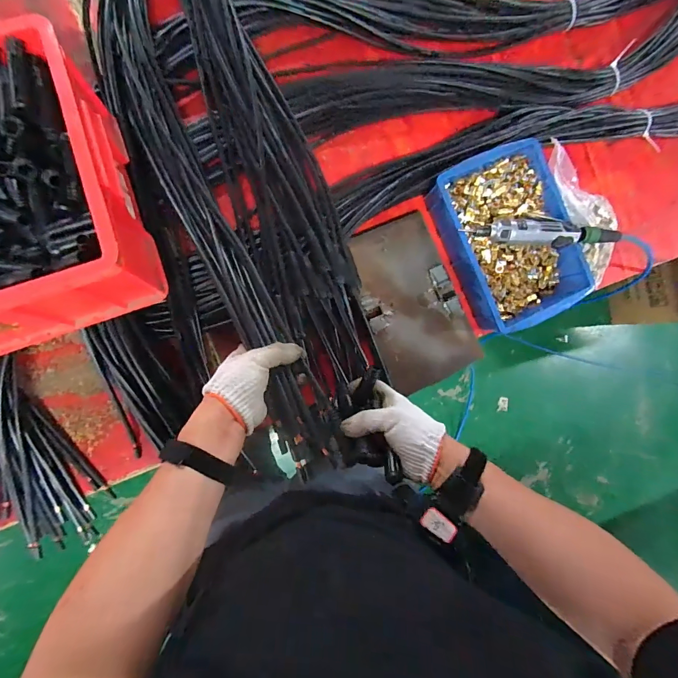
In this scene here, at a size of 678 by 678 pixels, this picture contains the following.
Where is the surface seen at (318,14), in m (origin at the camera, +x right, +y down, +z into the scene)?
(-0.034, -0.555, 0.638)

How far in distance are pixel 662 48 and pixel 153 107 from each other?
0.948 m

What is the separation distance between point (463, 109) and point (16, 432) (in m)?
0.912

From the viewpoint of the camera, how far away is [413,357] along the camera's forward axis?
0.657 metres

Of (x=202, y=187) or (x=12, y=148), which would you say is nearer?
(x=12, y=148)

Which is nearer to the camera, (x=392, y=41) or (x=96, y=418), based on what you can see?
(x=96, y=418)

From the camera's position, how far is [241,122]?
593 millimetres

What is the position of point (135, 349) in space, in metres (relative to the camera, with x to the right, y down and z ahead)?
(-0.302, 0.016, 0.555)

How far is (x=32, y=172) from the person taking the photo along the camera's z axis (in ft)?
1.372

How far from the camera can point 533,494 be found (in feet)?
1.391

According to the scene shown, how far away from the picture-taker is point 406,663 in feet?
1.044

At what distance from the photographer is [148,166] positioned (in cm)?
55.9

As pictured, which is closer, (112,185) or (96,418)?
(112,185)

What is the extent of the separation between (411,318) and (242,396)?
0.351m

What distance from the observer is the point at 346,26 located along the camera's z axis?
0.656m

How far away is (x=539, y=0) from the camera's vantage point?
71.8 centimetres

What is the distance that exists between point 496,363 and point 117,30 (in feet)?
5.111

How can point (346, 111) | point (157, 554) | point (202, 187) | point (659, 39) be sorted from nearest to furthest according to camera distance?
point (157, 554)
point (202, 187)
point (346, 111)
point (659, 39)

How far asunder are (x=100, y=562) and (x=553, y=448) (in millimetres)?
1807

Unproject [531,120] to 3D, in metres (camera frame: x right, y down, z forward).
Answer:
(0.358, -0.405, 0.693)

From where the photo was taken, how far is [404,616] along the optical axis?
33.8 cm

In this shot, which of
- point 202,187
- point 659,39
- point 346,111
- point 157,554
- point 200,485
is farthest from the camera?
point 659,39

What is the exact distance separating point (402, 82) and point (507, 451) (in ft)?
4.949
